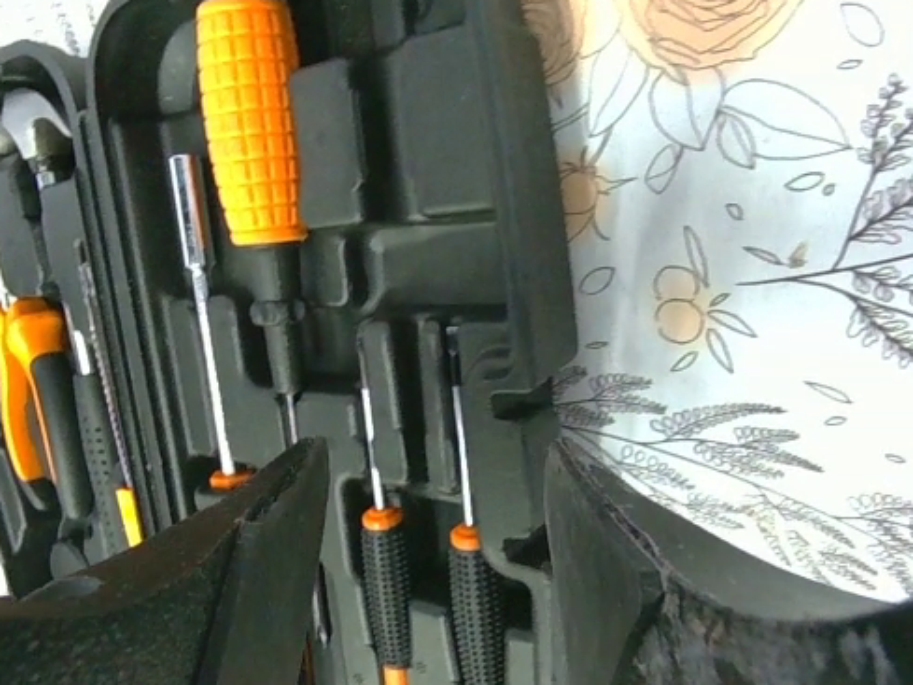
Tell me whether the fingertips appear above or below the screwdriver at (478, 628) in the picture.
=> The fingertips appear above the screwdriver at (478, 628) in the picture.
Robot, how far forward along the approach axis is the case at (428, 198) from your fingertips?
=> Something like 0.052m.
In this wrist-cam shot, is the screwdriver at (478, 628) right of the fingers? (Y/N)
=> Y
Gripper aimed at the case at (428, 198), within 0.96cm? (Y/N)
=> N
